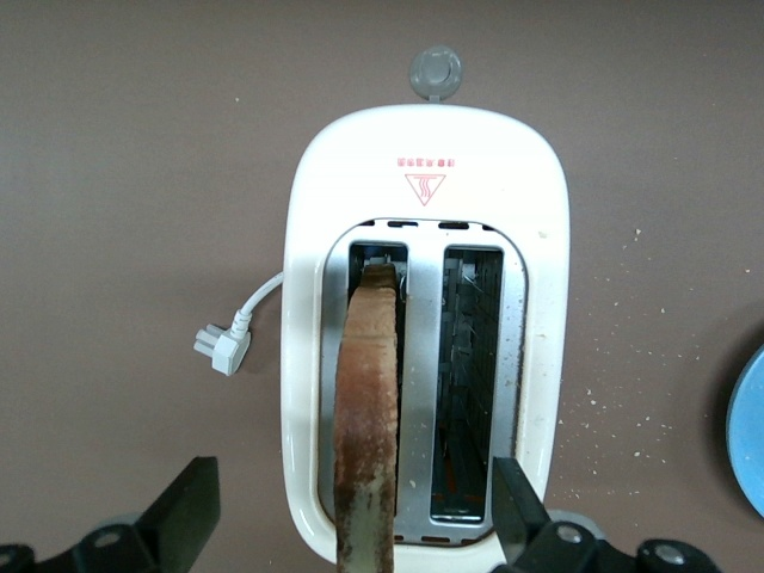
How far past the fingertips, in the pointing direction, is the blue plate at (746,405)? Approximately 18.4 centimeters
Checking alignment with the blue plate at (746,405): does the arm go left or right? Right
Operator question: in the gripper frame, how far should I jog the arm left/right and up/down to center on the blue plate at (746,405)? Right: 28.6 centimeters / down: 4.1 centimeters
